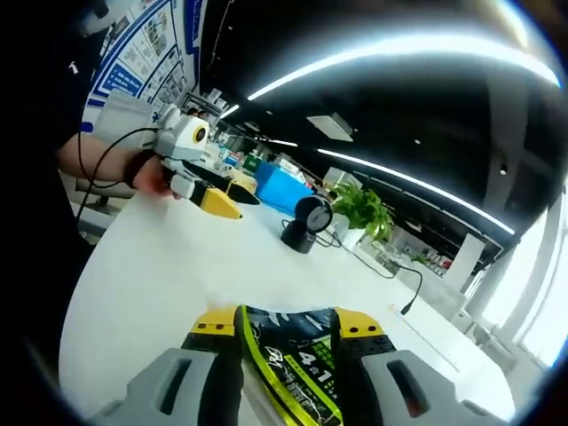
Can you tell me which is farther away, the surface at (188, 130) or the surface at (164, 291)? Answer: the surface at (188, 130)
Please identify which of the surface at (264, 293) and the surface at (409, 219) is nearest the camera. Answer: the surface at (264, 293)
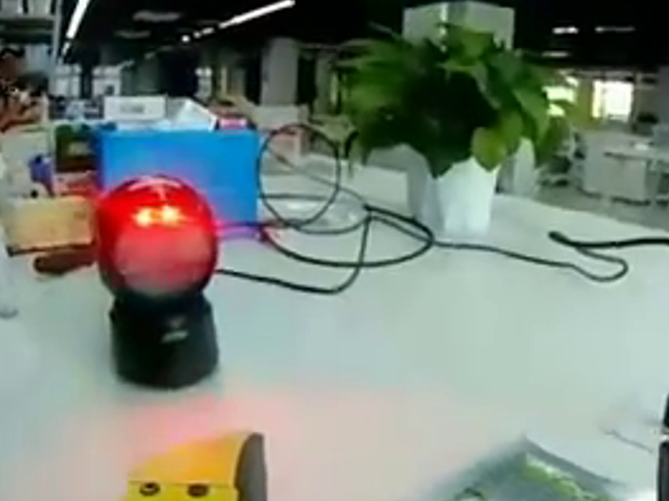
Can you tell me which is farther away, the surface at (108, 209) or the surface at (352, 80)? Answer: the surface at (352, 80)
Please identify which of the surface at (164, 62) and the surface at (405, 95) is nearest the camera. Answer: the surface at (405, 95)
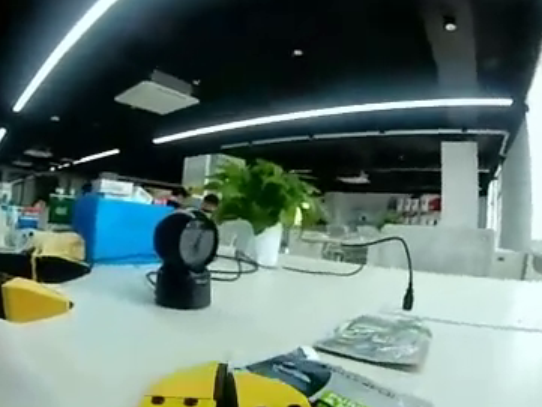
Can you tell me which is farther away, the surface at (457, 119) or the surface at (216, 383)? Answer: the surface at (457, 119)
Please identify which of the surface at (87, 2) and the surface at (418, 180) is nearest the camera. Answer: the surface at (87, 2)
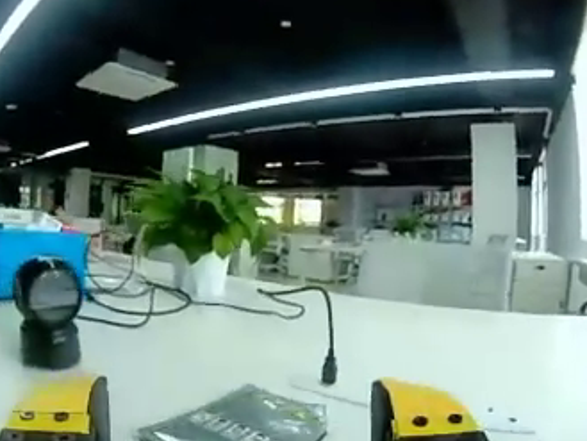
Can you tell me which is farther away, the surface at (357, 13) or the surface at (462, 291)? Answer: the surface at (357, 13)
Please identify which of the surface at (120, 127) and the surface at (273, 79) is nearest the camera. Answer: the surface at (273, 79)
